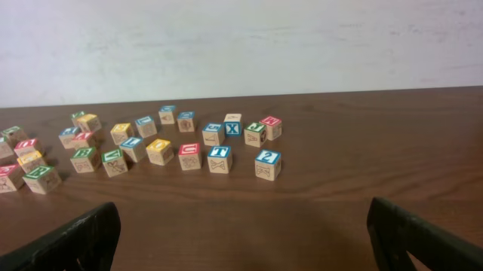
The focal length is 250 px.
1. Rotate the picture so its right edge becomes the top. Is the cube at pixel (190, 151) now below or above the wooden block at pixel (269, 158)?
below
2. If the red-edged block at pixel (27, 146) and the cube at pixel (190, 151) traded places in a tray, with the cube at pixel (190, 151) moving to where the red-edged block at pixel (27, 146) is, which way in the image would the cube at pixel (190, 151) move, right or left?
left
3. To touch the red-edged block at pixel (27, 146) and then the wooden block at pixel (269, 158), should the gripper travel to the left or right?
right
